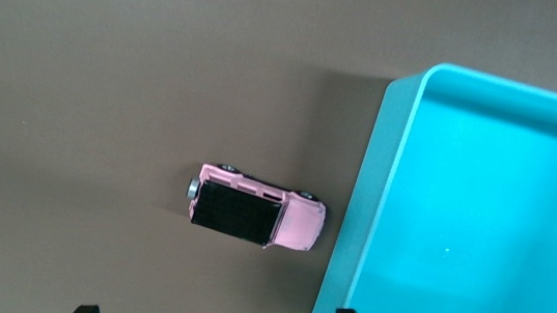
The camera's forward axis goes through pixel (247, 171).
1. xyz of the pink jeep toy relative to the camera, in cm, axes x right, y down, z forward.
-0.9, 2.9, 34.1
